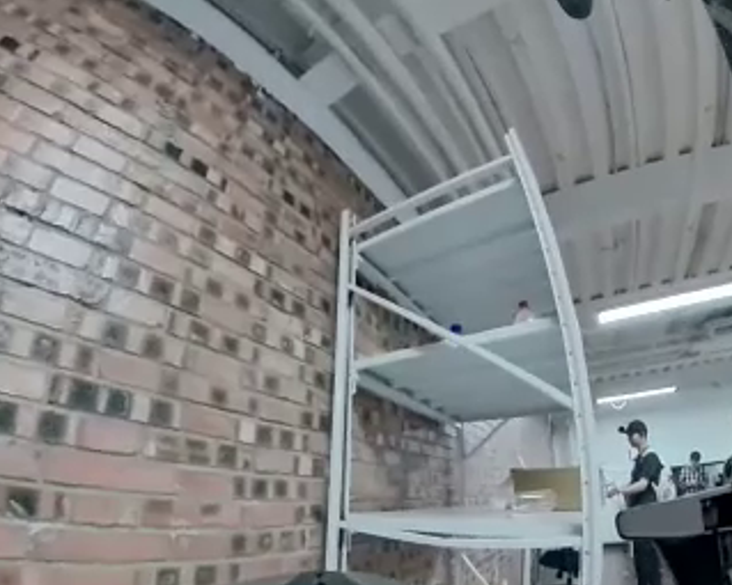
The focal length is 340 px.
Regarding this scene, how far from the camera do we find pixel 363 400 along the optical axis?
1.080 metres

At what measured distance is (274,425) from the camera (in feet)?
2.463

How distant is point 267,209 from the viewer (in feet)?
3.271

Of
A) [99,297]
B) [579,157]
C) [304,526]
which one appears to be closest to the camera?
[99,297]

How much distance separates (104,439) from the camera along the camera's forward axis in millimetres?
440

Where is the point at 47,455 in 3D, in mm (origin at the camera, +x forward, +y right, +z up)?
(356, -482, -217)

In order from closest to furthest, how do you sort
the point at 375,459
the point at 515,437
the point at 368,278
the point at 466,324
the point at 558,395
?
the point at 558,395, the point at 375,459, the point at 368,278, the point at 466,324, the point at 515,437

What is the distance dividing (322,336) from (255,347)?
259 mm

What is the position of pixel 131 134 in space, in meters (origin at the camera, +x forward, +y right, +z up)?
(0.699, -0.511, 0.392)

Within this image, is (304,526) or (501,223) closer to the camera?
(304,526)

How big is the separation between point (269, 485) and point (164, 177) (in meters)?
0.751

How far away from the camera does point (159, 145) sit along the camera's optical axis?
75.2 centimetres

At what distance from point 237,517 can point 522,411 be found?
122.1cm

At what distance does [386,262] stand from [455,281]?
0.956 ft

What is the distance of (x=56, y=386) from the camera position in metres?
0.411

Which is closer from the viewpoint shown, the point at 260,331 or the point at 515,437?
the point at 260,331

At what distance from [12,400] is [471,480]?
190.7 cm

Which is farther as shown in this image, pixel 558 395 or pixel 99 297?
pixel 558 395

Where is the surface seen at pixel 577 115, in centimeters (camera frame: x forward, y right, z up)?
(189.7, 120.9, 106.7)

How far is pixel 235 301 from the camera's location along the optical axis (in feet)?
2.590

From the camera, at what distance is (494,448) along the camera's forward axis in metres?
2.229

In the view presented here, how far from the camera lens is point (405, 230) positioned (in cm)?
114.2

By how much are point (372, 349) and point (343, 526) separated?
0.640 m
